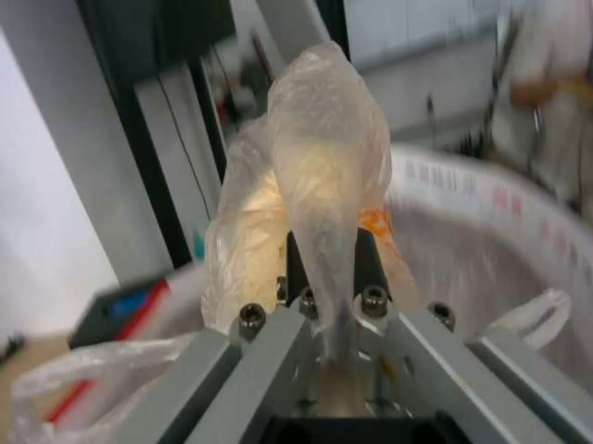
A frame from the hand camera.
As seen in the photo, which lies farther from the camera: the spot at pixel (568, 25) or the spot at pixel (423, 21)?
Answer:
spot at pixel (423, 21)
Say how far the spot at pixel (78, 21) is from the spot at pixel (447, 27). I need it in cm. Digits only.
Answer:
241.1
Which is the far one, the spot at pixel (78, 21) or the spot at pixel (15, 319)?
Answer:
spot at pixel (15, 319)
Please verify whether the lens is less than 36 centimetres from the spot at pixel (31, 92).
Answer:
Nope.
